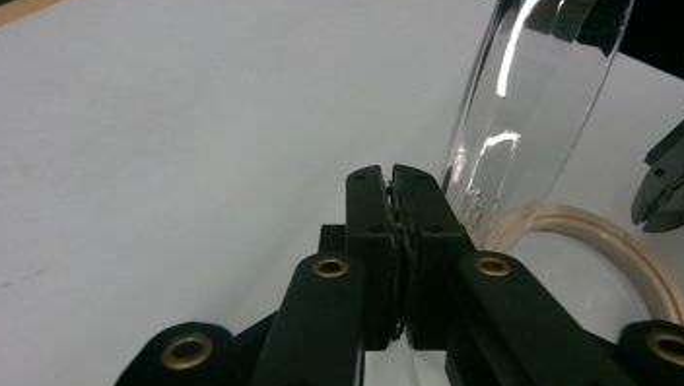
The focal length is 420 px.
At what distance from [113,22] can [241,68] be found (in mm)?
111

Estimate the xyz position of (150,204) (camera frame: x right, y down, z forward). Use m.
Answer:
(-0.110, 0.007, 0.246)

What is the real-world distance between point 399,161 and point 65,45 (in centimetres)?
25.8

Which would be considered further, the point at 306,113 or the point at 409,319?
the point at 306,113

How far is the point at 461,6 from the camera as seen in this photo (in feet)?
1.424

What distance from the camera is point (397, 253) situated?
0.088m

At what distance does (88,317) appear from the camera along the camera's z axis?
20.4 centimetres

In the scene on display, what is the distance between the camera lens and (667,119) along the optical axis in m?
0.364

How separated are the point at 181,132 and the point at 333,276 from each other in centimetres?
23.9

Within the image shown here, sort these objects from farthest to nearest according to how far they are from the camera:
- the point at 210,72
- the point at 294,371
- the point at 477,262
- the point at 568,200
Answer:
the point at 210,72, the point at 568,200, the point at 477,262, the point at 294,371

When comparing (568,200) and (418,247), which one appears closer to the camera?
(418,247)

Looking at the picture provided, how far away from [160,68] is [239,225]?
15.0cm

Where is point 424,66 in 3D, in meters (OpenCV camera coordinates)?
(0.071, -0.108, 0.363)

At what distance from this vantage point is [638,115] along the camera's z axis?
36.2cm

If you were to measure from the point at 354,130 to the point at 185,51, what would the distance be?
147 millimetres

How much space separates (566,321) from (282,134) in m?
0.251

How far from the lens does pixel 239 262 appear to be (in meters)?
0.232

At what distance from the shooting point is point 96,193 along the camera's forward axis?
0.808 feet

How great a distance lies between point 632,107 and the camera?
1.204 feet

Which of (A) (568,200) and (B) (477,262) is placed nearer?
(B) (477,262)

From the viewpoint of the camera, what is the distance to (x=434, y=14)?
41.7cm

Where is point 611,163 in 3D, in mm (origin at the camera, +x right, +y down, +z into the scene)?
(210, -23, 320)

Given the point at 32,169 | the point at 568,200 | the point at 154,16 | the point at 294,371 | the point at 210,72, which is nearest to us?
the point at 294,371
